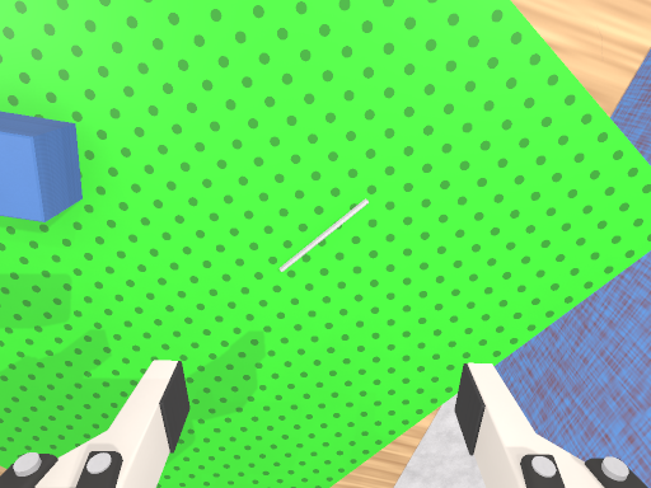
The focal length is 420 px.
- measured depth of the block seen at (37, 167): 18 cm
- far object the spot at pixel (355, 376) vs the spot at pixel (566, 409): the spot at pixel (566, 409)
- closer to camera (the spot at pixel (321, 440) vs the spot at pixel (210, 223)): the spot at pixel (210, 223)
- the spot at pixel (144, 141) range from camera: 21 cm
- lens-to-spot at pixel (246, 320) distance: 26 cm
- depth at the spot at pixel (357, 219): 23 cm
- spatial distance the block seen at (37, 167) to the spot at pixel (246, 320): 14 cm
